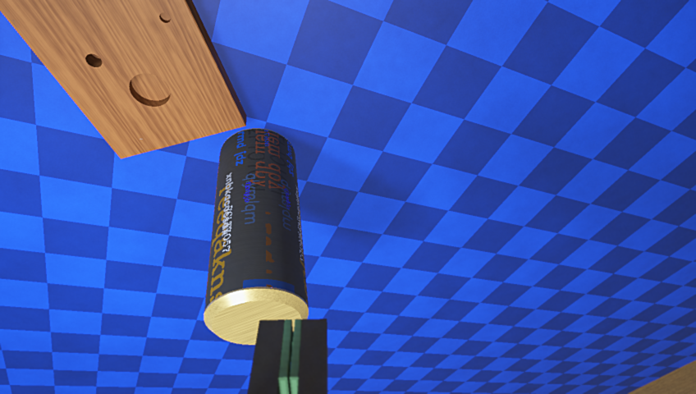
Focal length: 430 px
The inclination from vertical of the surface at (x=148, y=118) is 90 degrees.
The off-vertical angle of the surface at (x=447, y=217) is 90 degrees.
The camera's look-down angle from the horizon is 43 degrees.
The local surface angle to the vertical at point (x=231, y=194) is 0 degrees.
